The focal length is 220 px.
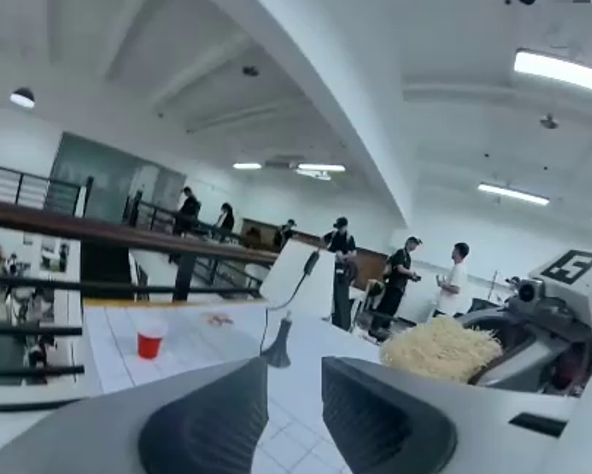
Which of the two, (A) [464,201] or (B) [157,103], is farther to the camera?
(B) [157,103]

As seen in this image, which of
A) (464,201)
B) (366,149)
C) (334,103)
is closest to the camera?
(334,103)

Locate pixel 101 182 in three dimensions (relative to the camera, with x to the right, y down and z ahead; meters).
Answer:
(-4.846, -1.435, 4.399)

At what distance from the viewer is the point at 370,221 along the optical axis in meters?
5.000

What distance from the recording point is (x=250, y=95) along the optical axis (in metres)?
3.728

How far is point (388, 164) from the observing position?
102.65 inches

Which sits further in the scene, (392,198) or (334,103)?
(392,198)

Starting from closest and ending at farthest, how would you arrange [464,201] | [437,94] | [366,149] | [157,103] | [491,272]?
[366,149] → [437,94] → [491,272] → [464,201] → [157,103]

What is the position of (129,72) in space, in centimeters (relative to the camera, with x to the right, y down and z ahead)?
(-339.8, -345.4, 331.3)

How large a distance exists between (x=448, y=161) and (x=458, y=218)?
126.3cm

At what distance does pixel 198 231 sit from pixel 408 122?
3929mm

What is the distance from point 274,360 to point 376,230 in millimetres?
4755

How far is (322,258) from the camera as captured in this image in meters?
0.564

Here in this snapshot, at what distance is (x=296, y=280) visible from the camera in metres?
0.536

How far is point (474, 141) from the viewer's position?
288.6cm

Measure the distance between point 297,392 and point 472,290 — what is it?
193.40 inches

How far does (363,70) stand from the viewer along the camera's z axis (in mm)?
1694

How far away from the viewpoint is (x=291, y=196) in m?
5.895

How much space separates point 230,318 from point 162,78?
504.5 cm

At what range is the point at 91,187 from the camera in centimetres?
401.1

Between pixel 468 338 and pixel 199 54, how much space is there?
4354mm

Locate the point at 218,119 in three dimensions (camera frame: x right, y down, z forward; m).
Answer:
(-1.787, -2.762, 4.684)

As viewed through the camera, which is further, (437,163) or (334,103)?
(437,163)
